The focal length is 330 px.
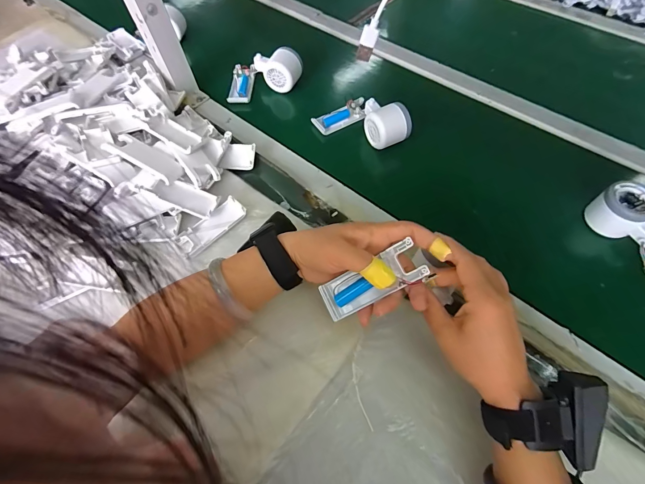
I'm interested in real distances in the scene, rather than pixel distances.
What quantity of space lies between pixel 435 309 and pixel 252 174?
34.2 cm

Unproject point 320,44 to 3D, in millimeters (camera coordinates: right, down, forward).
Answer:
(-4, -424, 706)

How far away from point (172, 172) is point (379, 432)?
0.419 metres

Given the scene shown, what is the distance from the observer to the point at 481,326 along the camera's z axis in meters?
0.265

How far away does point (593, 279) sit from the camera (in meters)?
0.449

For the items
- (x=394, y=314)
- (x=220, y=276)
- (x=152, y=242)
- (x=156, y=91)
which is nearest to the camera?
(x=220, y=276)

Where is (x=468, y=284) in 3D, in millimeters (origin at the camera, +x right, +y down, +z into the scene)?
(125, 36, 281)

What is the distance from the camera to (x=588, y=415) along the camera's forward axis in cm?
25.7

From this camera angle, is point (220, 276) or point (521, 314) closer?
point (220, 276)

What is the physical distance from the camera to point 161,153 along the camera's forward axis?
18.55 inches

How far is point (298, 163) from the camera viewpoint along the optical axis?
513mm

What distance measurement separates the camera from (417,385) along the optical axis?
34.5cm

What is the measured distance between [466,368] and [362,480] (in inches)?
6.06

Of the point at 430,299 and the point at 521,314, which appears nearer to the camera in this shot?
the point at 430,299

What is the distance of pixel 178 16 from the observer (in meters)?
0.660

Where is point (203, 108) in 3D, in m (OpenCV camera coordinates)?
(-0.216, -0.241, 0.592)

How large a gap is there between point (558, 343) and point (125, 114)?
664mm

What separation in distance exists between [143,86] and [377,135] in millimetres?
401

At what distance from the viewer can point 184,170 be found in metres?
0.470

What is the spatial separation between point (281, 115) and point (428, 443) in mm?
581

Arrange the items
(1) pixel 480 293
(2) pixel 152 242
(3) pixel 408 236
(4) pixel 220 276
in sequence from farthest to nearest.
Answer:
(2) pixel 152 242 > (4) pixel 220 276 > (3) pixel 408 236 > (1) pixel 480 293

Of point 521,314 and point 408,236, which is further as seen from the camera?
point 521,314

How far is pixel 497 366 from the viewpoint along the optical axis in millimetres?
257
